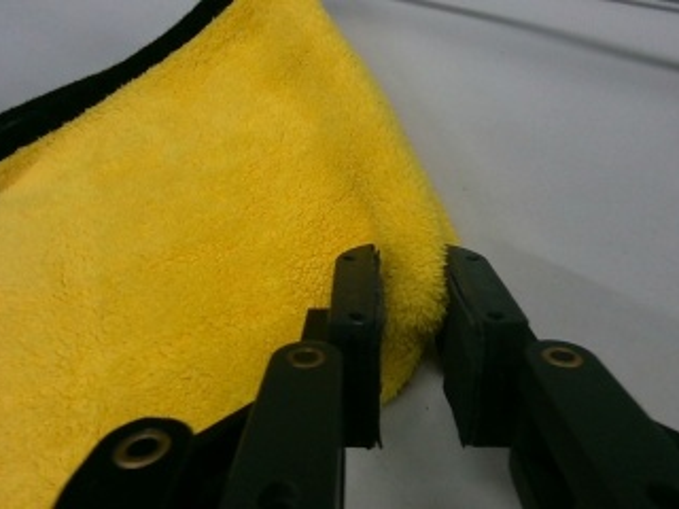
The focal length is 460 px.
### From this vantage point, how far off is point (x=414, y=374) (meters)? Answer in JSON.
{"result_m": 0.092}

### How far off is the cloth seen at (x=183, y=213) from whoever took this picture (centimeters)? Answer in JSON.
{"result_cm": 14.6}

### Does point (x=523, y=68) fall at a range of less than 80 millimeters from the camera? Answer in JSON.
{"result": false}

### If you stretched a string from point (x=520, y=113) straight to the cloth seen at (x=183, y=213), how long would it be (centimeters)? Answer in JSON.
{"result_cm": 10.7}

